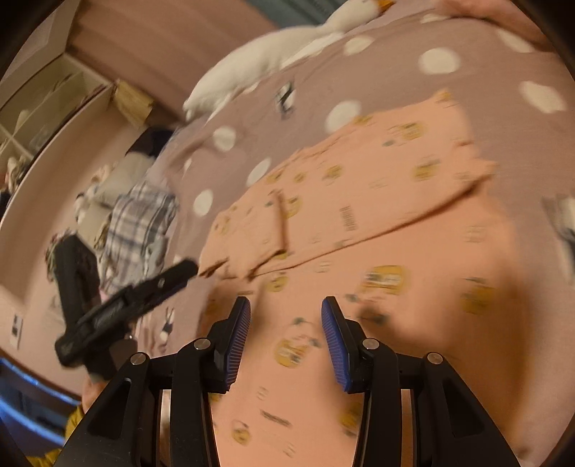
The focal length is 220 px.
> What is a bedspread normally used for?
Covering a bed
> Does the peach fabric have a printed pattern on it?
Yes, the peach fabric has a printed pattern.
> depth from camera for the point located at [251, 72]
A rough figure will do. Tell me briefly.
Roughly 0.48 m from the viewpoint.
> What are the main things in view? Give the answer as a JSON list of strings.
["peach patterned garments", "dotted bedspread", "plaid cloth", "black gripper fingers"]
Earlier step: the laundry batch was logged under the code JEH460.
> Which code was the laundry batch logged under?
JEH460
